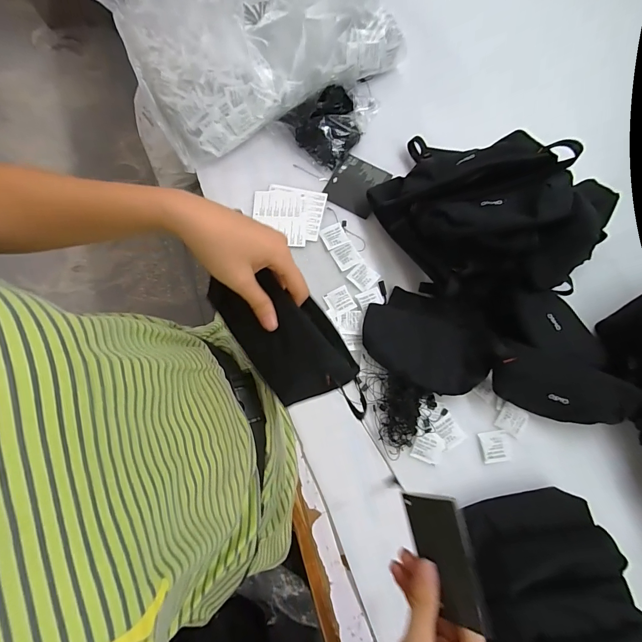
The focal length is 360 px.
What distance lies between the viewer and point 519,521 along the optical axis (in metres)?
0.465

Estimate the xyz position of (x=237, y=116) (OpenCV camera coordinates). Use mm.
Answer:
(-136, -332, 586)

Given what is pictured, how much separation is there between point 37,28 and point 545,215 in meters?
2.182

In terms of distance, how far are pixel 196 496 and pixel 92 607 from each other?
0.093m

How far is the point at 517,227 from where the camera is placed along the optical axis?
44.6 cm

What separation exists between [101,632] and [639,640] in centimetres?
55.3

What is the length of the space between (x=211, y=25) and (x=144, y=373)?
613 millimetres

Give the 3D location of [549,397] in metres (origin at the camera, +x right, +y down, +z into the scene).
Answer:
(0.310, 0.104, 0.490)

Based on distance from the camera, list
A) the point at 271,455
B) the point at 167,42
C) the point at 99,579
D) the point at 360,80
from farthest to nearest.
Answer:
1. the point at 360,80
2. the point at 167,42
3. the point at 271,455
4. the point at 99,579

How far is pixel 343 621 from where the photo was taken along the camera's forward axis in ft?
1.533

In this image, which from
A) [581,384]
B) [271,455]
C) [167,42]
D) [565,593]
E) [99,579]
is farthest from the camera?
[167,42]

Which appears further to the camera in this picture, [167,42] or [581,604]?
[167,42]

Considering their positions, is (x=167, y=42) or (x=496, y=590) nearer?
(x=496, y=590)

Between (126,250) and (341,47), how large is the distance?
3.547 ft

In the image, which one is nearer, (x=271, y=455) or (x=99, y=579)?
(x=99, y=579)

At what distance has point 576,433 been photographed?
0.519 meters

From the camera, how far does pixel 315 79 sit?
0.598 meters

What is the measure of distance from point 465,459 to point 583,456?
16.8cm

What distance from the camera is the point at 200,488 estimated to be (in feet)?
0.885

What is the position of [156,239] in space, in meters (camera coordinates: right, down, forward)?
(-0.615, -0.305, 1.352)

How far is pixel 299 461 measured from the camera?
0.514 meters

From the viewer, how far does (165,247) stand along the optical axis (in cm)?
135.8

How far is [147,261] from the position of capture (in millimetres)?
1354
